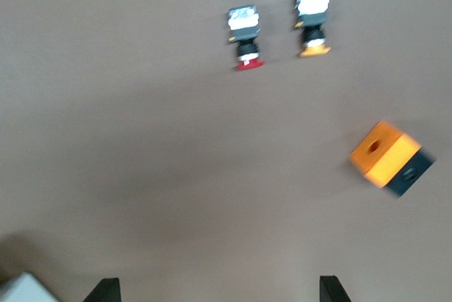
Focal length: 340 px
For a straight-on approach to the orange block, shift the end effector 207 millimetres right and 40 millimetres up.
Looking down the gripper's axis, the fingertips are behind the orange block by 294 millimetres.
